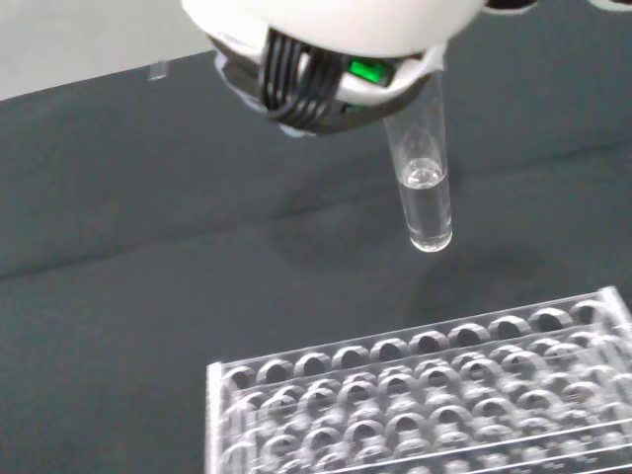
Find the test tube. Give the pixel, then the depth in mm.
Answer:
[423,188], 417 mm

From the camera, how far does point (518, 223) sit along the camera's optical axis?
0.497 meters

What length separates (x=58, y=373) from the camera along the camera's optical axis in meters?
0.489

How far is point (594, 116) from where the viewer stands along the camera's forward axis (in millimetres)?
565

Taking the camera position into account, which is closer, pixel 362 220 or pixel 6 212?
pixel 362 220

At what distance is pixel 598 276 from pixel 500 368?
113mm

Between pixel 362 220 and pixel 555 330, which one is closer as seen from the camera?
pixel 555 330

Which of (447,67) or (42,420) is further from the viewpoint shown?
(447,67)

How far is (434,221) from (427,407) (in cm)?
13.8

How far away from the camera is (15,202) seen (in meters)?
0.652

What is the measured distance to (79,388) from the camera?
0.475m

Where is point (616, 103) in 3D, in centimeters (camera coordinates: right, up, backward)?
(27.9, 12.6, -57.0)

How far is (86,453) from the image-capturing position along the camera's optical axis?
1.432 feet

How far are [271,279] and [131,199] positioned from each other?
19.9 centimetres

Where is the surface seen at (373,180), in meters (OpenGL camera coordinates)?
(0.052, 0.054, -0.566)

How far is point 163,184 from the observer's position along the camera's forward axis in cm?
62.3

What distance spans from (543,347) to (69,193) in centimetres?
49.4

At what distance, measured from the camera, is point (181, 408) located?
1.462ft
